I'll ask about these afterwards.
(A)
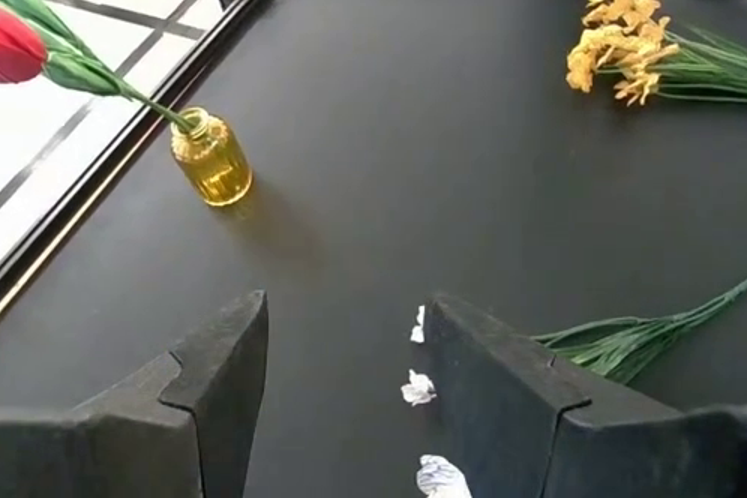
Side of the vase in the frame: left.
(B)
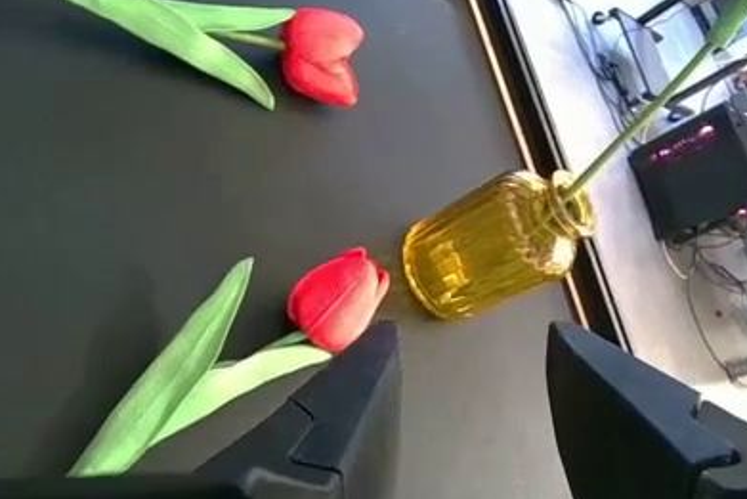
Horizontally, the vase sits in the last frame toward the right.
